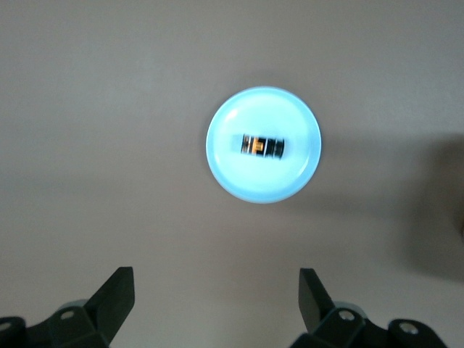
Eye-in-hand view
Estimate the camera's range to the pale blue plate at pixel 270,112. 45.4 centimeters
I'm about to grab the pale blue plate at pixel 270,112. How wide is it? 18.6 centimeters
